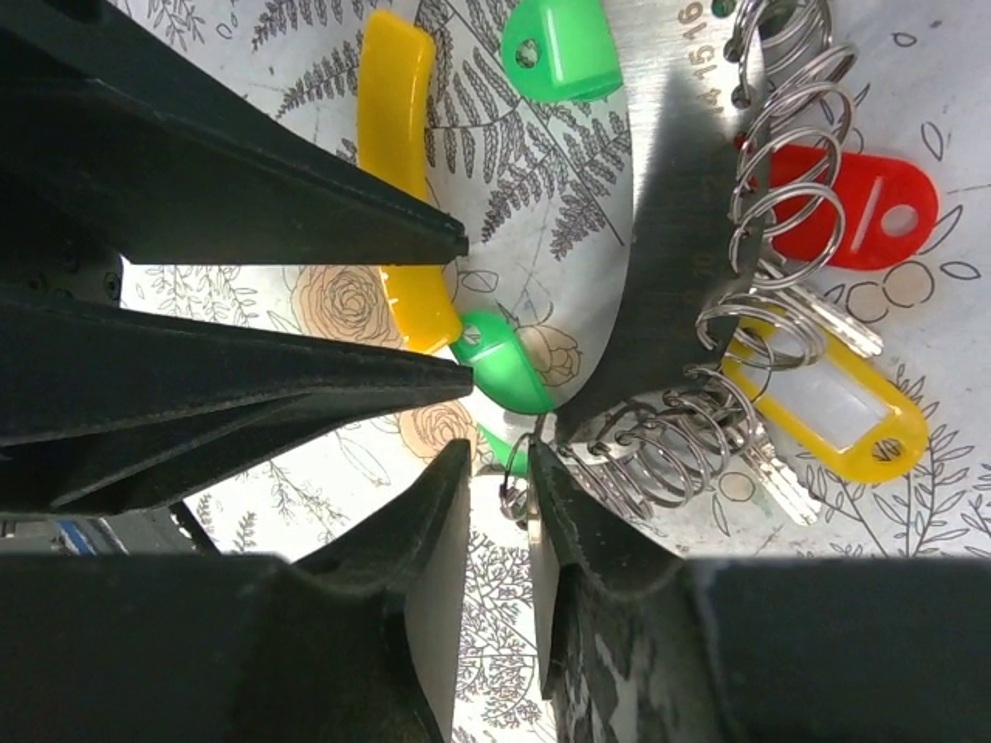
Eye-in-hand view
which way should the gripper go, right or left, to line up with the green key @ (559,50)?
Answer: Right.
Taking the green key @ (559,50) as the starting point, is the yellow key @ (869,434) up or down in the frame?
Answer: Down.
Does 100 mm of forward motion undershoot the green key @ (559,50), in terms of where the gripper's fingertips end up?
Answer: No.
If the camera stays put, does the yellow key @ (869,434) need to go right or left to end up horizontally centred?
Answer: Left.
